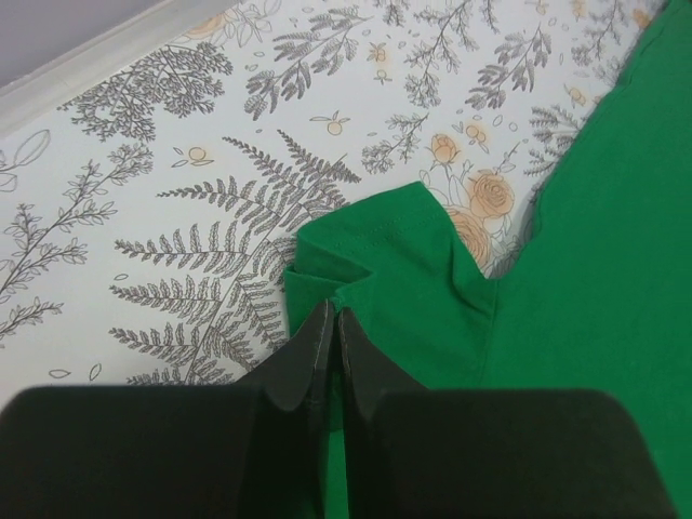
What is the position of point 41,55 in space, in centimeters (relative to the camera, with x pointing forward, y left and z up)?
(19.9, 14.1, 9.9)

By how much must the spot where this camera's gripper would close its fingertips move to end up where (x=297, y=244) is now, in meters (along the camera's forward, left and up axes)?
(0.045, 0.017, 0.026)

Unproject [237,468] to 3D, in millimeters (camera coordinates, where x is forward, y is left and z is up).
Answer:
(31, 7, -15)

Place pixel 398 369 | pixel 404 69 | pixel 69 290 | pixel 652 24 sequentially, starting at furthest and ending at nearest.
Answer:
pixel 652 24 > pixel 404 69 > pixel 69 290 > pixel 398 369

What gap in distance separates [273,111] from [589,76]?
238 mm

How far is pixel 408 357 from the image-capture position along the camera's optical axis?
195mm

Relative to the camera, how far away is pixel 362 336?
4.32 inches

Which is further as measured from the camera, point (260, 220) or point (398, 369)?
point (260, 220)

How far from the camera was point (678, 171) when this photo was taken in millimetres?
295

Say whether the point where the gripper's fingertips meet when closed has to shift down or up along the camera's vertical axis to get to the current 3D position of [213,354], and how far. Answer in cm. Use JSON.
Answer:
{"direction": "down", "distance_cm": 2.0}

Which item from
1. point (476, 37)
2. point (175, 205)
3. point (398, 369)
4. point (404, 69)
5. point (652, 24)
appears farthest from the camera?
point (652, 24)

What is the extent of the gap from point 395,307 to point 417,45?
172 mm

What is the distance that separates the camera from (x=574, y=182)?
0.263 m

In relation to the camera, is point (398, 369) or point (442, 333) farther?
point (442, 333)

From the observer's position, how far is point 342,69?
0.241m

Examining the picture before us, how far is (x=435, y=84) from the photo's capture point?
258 millimetres

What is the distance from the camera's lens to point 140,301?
17.5cm

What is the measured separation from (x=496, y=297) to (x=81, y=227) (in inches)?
7.67

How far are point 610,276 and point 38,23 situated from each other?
324 millimetres

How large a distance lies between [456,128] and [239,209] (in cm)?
14.0

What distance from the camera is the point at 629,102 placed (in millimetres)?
303

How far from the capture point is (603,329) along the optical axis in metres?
0.236

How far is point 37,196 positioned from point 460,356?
199 mm

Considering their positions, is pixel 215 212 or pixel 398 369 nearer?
pixel 398 369

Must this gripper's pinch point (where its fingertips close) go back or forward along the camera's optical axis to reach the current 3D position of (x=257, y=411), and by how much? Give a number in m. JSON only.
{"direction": "back", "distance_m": 0.115}

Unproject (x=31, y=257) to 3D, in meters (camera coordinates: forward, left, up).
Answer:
(0.169, 0.123, 0.002)

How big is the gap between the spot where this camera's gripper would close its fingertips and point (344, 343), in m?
0.045
